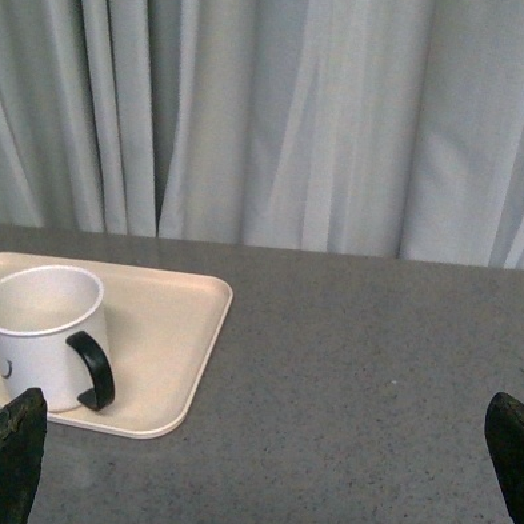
How far is the mug located at (40, 314) from the end effector fingertips in cm? Tell me briefly.
=> The mug located at (40, 314) is located 40.0 cm from the end effector's fingertips.
